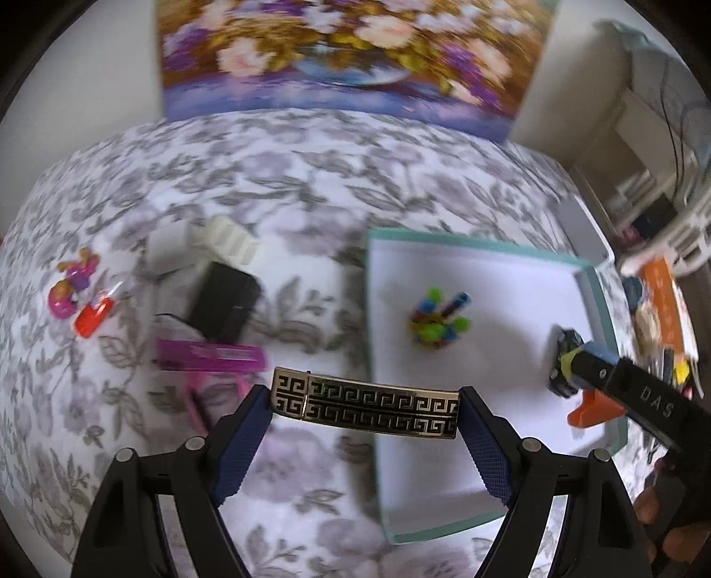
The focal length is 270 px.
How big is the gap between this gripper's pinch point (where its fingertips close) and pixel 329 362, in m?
0.068

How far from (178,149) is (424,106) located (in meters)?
0.364

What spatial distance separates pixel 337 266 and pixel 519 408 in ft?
0.659

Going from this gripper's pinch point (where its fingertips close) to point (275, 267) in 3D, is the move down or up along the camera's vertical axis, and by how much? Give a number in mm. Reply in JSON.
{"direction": "up", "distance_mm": 72}

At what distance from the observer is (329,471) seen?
0.543ft

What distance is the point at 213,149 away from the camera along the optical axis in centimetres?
26.7

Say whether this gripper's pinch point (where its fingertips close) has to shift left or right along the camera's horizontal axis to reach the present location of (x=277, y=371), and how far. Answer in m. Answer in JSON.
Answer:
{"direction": "left", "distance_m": 0.034}

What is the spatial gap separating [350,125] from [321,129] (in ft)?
0.144

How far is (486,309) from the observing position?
0.748 ft

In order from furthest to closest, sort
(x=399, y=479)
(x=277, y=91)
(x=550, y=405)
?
(x=277, y=91) → (x=550, y=405) → (x=399, y=479)

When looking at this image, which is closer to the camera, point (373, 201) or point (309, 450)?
point (309, 450)

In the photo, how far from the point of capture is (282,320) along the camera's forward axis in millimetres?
201

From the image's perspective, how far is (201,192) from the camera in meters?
0.237

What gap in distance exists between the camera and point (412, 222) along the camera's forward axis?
0.835 ft

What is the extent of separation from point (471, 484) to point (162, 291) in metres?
0.303

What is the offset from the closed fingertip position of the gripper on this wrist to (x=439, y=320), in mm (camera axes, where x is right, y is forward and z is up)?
(56, 57, 29)

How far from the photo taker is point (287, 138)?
28.4cm

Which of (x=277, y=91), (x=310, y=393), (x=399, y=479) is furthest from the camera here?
(x=277, y=91)

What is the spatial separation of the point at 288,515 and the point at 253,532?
0.033 metres

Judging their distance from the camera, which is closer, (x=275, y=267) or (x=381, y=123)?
(x=275, y=267)

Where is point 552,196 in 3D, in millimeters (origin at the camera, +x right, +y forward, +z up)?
(313, 334, 189)

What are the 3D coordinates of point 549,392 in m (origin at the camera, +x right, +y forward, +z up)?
(0.180, 0.207, -0.076)

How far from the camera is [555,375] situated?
20.5 cm

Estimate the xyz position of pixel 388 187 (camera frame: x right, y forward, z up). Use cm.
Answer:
(3.1, 27.0, 13.4)

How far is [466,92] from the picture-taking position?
0.292 meters

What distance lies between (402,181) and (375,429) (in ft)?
0.863

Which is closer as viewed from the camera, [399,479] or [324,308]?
[399,479]
